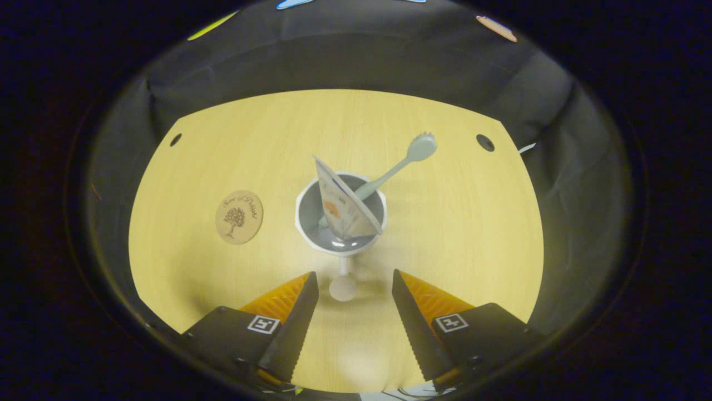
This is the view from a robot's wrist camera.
Prompt: Is the surface at (261, 179) less than 60 cm out from the lens? True or false?
Response: True.

Prompt: Give me the direct distance from the surface at (411, 284) to the surface at (454, 126).
Response: Approx. 39 cm.

Prompt: How far into the scene is the surface at (247, 205), counting from the camera?
Response: Approx. 23 cm.

Prompt: How much farther away does the surface at (350, 86) sit than the surface at (220, 221)?
Response: Approx. 16 cm.

Prompt: The surface at (454, 126) and the surface at (411, 284): which is further from the camera?
Response: The surface at (454, 126).

